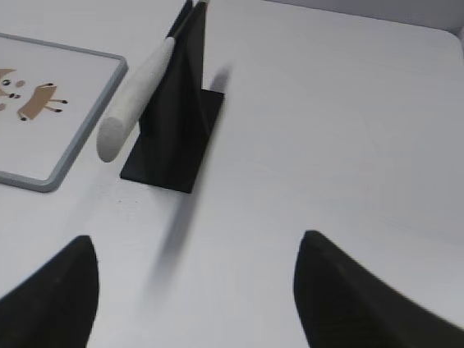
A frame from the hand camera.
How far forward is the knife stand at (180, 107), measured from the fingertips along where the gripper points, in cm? Around 29.4 centimetres to go.
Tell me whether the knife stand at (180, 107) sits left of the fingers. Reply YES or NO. YES
